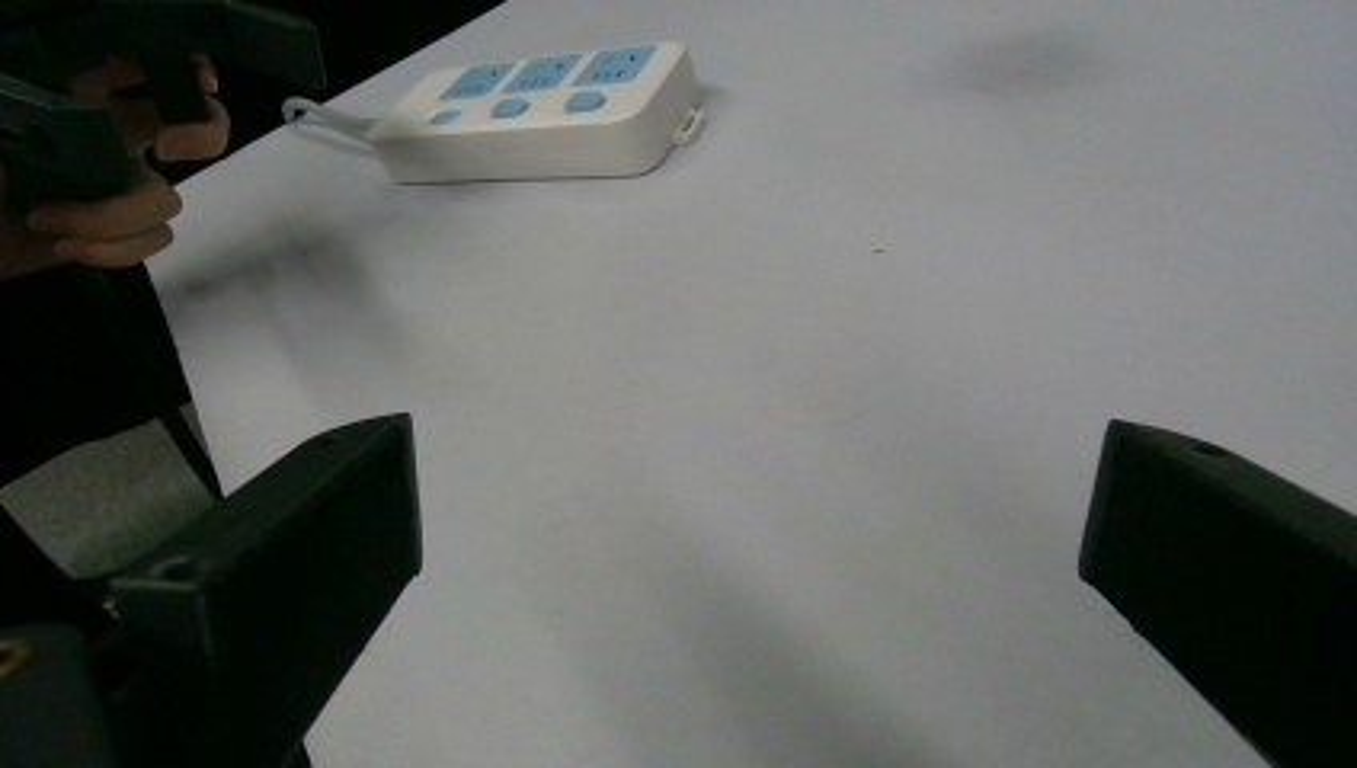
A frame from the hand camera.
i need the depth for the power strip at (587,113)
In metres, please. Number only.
0.298

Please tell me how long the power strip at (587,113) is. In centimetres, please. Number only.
16.9

